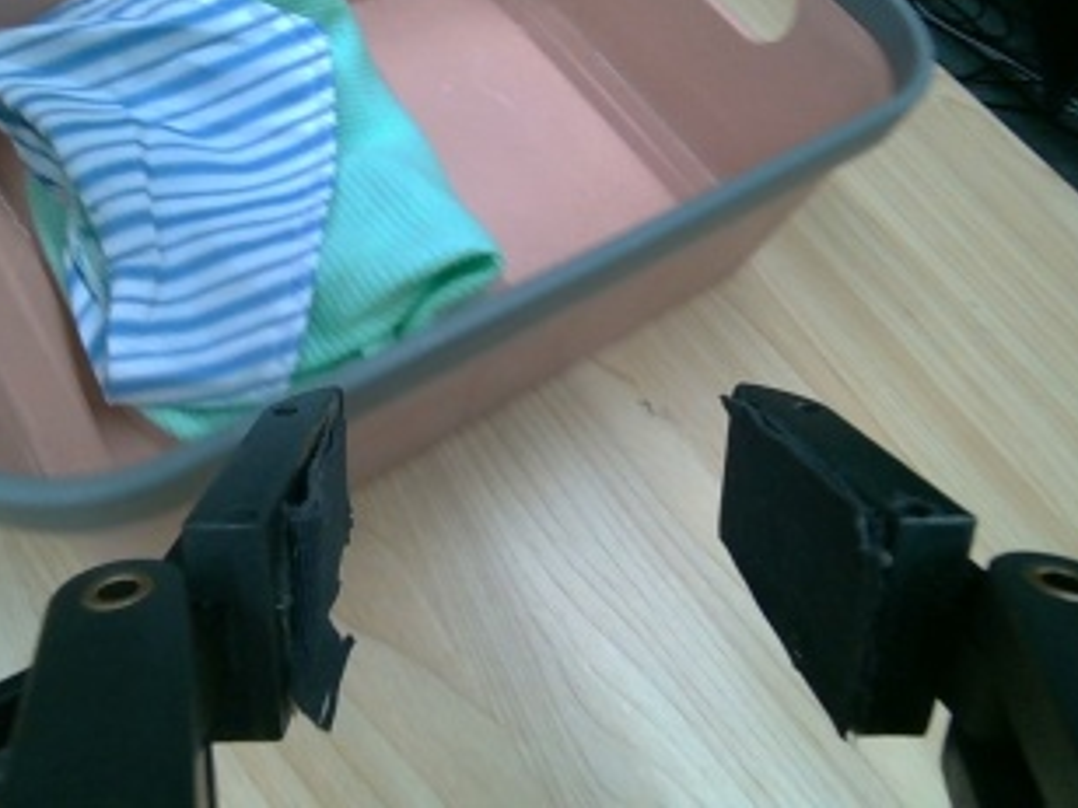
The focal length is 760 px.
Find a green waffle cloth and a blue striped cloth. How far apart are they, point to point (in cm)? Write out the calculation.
Green waffle cloth: at (414, 257), depth ≈ 21.2 cm
Blue striped cloth: at (155, 96), depth ≈ 23.3 cm
Offset across the image ≈ 9.7 cm
Depth offset = 23.3 − 21.2 = 2.1 cm
Distance = √(offset across the image² + depth offset²) = √(9.7² + 2.1²) = 9.9 cm
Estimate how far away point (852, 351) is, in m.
0.27
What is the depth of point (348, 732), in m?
0.19
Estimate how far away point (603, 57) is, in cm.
31.3
